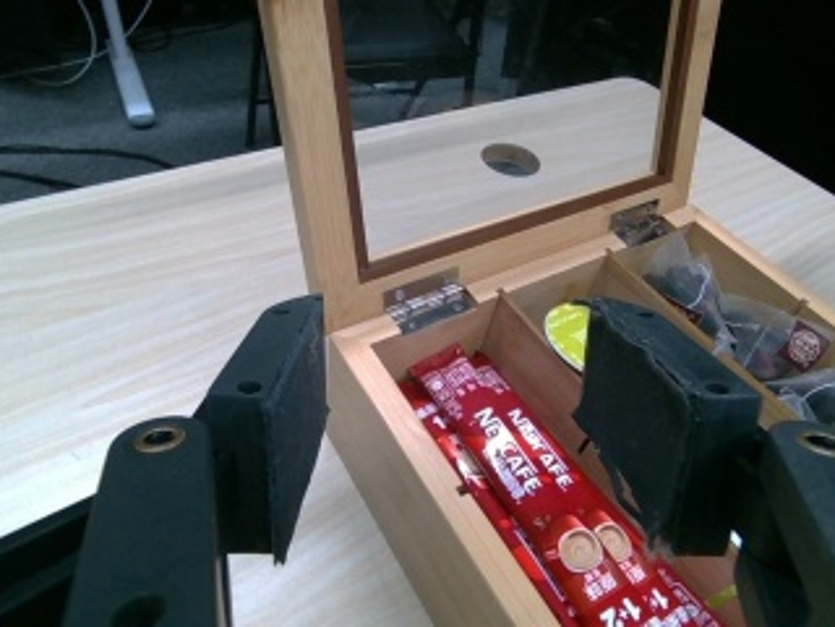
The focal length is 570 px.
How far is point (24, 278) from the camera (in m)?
0.321
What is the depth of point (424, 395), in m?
0.246
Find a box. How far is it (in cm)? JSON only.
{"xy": [546, 254], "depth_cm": 27.4}
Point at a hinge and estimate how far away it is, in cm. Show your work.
Location: (426, 301)
Edge pixels: (420, 281), (436, 320)
Span in the image = √((436 − 420)² + (320 − 281)²) = 42 px
Physical span ≈ 1.8 cm
Distance = focal length × physical span / span in the image = 570 × 1.8 / 42 = 24.4 cm
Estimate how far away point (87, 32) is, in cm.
170.3
